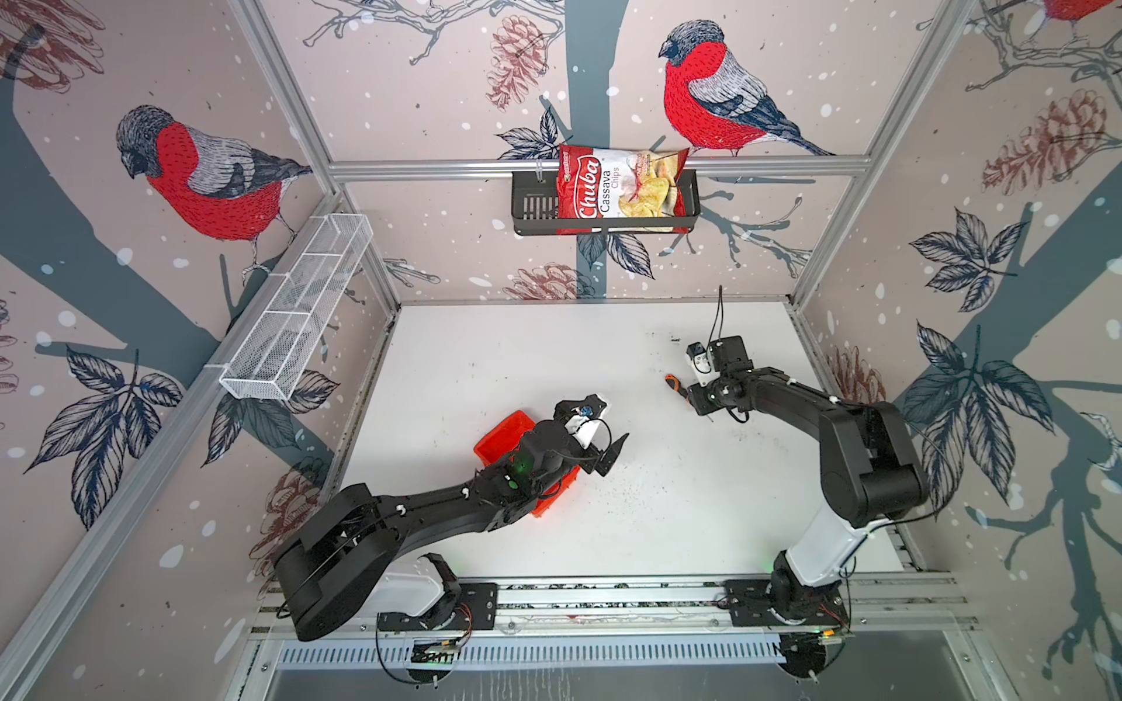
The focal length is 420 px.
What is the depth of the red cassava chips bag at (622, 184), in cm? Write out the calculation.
Endpoints: (622, 218), (623, 149)
Actual size ≈ 13.5 cm
Size in pixels = sqrt((623 - 622)^2 + (218 - 149)^2) = 69 px
Distance from the camera = focal length * actual size / size in pixels = 420 * 13.5 / 69 = 82.2 cm
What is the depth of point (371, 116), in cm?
88.2
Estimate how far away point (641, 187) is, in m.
0.888
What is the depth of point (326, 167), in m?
0.923
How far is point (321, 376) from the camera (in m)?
0.948
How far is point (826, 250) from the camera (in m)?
1.118
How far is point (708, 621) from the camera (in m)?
0.739
